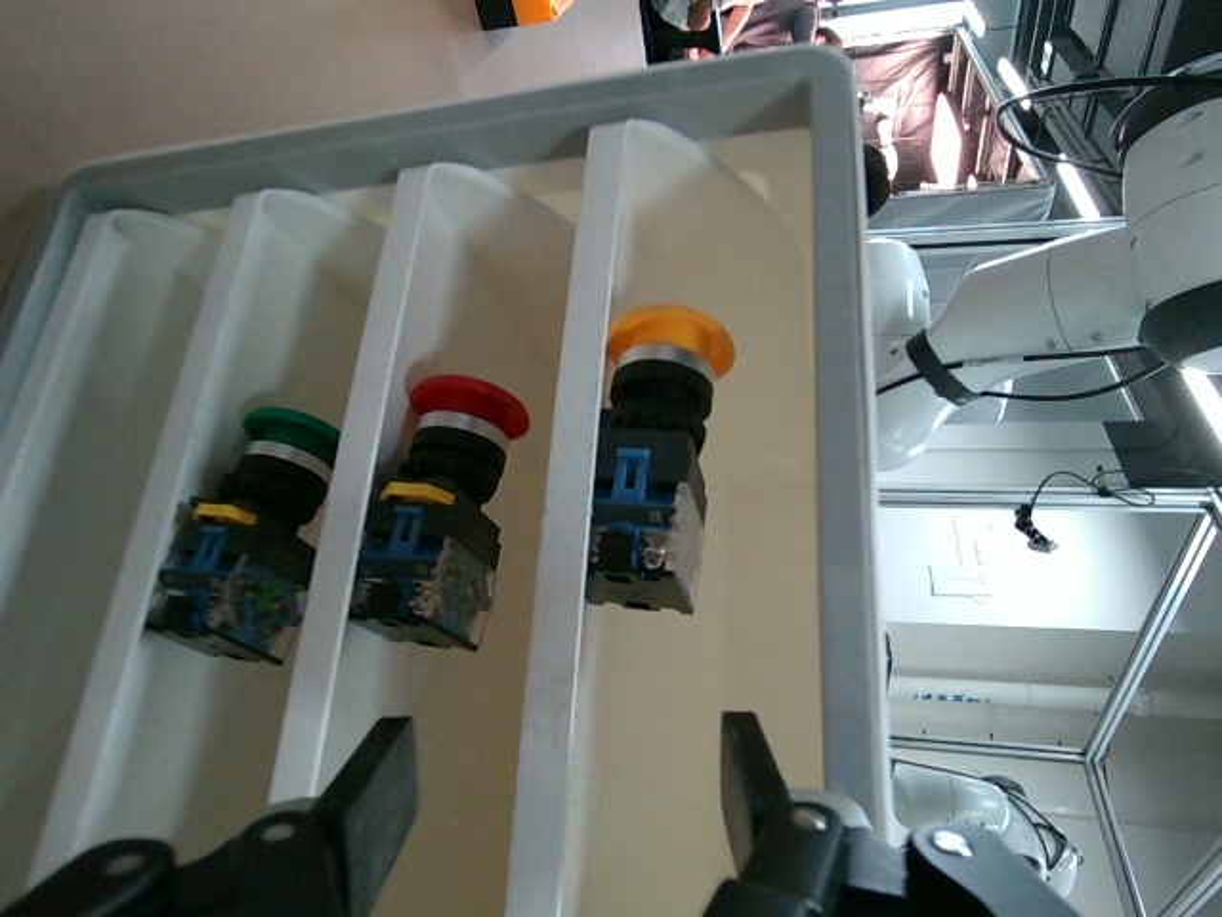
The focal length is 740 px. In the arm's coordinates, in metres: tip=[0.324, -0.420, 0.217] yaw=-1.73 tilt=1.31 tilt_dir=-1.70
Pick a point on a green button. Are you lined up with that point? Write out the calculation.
Green button: at (258, 554)
Spot straight below the gripper: (570, 746)
Offset right in the image ~ 0.027 m (as if seen from straight overhead; perspective puts the point's pixel left of the landing spot)
Offset up in the image ~ 0.035 m
Image right, in the arm's axes = (cos(yaw), sin(yaw)) = (cos(-1.73), sin(-1.73)) = (-0.159, -0.987)
Image up, in the arm's axes = (-sin(yaw), cos(yaw)) = (0.987, -0.159)
Move = offset right * image right + offset up * image up = 0.027 * (-0.159, -0.987) + 0.035 * (0.987, -0.159) = (0.030, -0.032) m
Goal = tip + move = (0.324, -0.420) + (0.030, -0.032) = (0.354, -0.452) m
Length of the move = sqrt(0.030**2 + (-0.032)**2) = 0.044 m
Lined up (within 0.02 m)? 0.044 >= 0.02, so no
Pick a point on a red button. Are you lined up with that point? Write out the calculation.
Red button: at (443, 526)
Spot straight below the gripper: (570, 746)
Offset right in the image ~ 0.024 m (as if seen from straight overhead; perspective puts the point's pixel left of the landing spot)
Offset up in the image ~ 0.045 m
Image right, in the arm's axes = (cos(yaw), sin(yaw)) = (cos(-1.73), sin(-1.73)) = (-0.159, -0.987)
Image up, in the arm's axes = (-sin(yaw), cos(yaw)) = (0.987, -0.159)
Move = offset right * image right + offset up * image up = 0.024 * (-0.159, -0.987) + 0.045 * (0.987, -0.159) = (0.041, -0.031) m
Goal = tip + move = (0.324, -0.420) + (0.041, -0.031) = (0.365, -0.451) m
Length of the move = sqrt(0.041**2 + (-0.031)**2) = 0.051 m
Lined up (within 0.02 m)? 0.051 >= 0.02, so no
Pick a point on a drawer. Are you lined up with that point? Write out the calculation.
Drawer: at (841, 383)
Spot straight below the gripper: (570, 746)
Offset right in the image ~ 0.031 m
Offset up in the image ~ 0.080 m
Image right, in the arm's axes = (cos(yaw), sin(yaw)) = (cos(-1.73), sin(-1.73)) = (-0.159, -0.987)
Image up, in the arm's axes = (-sin(yaw), cos(yaw)) = (0.987, -0.159)
Move = offset right * image right + offset up * image up = 0.031 * (-0.159, -0.987) + 0.080 * (0.987, -0.159) = (0.074, -0.043) m
Goal = tip + move = (0.324, -0.420) + (0.074, -0.043) = (0.398, -0.463) m
Length of the move = sqrt(0.074**2 + (-0.043)**2) = 0.086 m
Lined up (within 0.02 m)? 0.086 >= 0.02, so no
